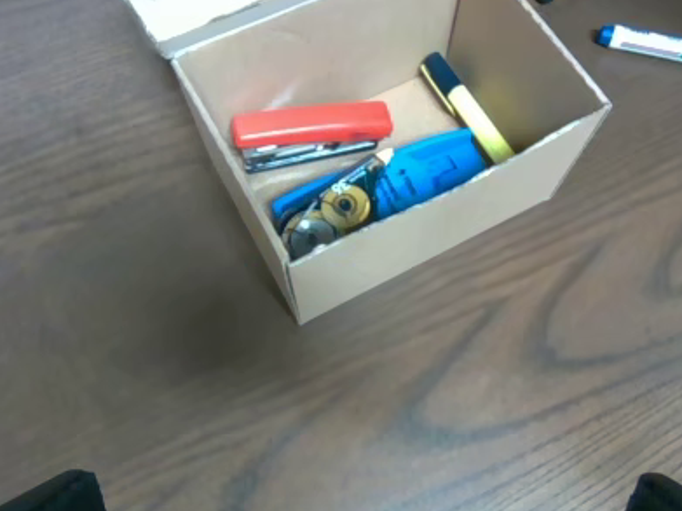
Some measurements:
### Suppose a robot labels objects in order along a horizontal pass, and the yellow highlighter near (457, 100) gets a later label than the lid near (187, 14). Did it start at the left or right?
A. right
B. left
B. left

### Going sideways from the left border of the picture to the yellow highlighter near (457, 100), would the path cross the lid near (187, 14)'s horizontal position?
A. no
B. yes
B. yes

